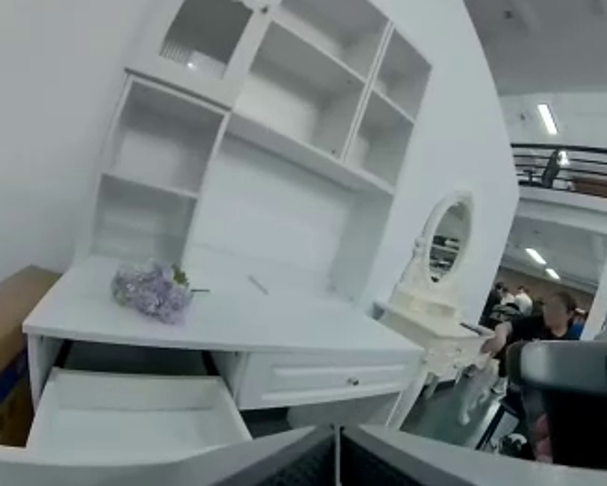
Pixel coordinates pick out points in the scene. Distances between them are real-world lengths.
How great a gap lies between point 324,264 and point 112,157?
0.934m

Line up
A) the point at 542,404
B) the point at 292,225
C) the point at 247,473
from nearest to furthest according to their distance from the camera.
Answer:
the point at 247,473
the point at 542,404
the point at 292,225

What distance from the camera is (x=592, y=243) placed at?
3.523 meters

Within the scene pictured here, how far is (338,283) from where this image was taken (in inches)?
50.89

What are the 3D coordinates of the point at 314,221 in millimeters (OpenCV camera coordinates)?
(49, -96, 1258)

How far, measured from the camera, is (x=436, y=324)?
4.539 ft

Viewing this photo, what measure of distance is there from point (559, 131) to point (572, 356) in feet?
19.363

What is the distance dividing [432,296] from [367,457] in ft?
5.877

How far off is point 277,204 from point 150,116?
0.558m

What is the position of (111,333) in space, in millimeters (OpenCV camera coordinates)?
(-311, 133, 395)

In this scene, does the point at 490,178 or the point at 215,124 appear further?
the point at 490,178

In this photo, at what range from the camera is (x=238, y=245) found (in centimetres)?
109.8

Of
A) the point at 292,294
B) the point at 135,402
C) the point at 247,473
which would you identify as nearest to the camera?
the point at 247,473

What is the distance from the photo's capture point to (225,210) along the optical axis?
3.455ft

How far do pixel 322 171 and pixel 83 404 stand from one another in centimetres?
108.6

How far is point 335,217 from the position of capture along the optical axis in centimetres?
130.9

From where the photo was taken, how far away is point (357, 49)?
1065mm

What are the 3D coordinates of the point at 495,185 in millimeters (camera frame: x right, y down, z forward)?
(1595, -533, 2081)

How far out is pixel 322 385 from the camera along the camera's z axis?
0.634 metres

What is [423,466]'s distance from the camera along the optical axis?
2.35 inches

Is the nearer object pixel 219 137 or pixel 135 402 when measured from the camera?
pixel 135 402

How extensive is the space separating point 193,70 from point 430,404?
255.2 cm

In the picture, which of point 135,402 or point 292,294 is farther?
point 292,294
